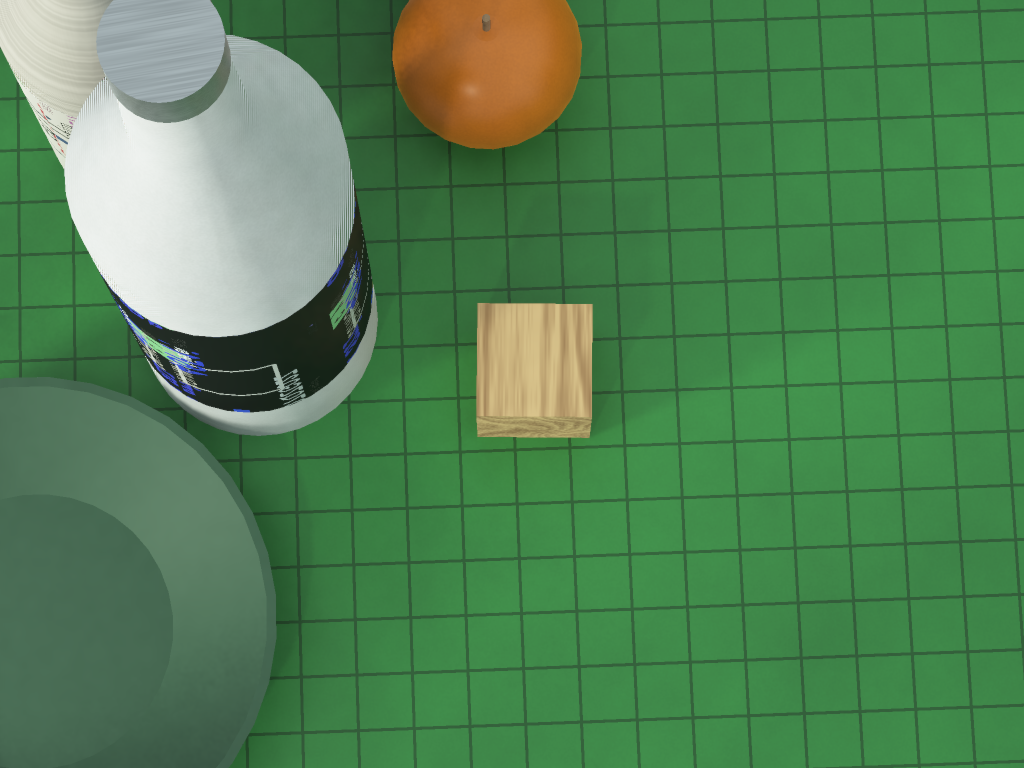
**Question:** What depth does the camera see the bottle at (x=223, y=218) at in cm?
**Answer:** 84.0 cm

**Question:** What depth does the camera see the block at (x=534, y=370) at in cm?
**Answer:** 102.0 cm

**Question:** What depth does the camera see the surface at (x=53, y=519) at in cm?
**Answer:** 104.3 cm

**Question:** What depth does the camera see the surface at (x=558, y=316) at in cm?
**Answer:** 102.4 cm

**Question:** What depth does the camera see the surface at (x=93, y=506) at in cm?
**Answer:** 104.4 cm

